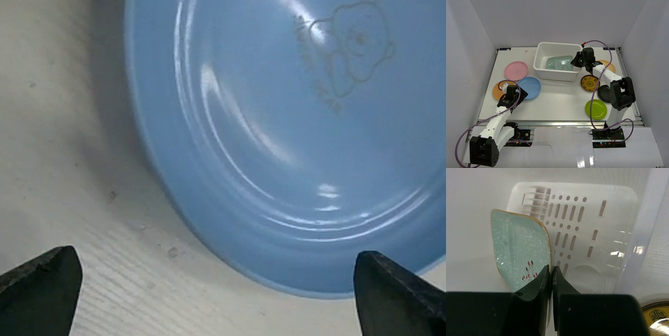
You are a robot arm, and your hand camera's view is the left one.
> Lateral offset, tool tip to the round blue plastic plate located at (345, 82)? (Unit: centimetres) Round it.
5 centimetres right
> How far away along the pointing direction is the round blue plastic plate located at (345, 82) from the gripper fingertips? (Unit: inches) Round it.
4 inches
